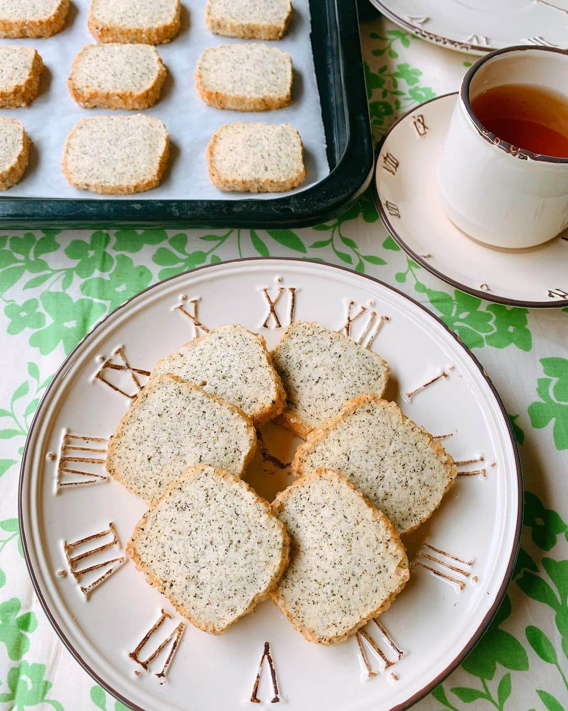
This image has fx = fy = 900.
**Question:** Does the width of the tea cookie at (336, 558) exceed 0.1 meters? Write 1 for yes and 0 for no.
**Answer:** 0

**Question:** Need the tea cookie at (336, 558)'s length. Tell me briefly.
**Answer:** 0.060 meters.

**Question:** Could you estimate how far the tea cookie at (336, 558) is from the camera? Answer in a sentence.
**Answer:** The camera is 0.316 meters from the tea cookie at (336, 558).

